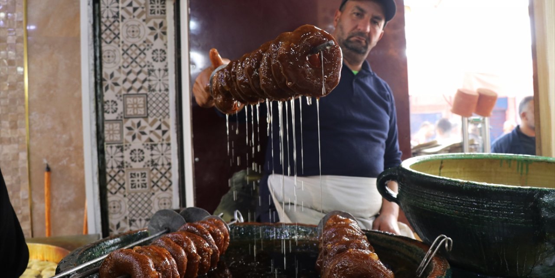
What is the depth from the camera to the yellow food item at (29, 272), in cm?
172.5
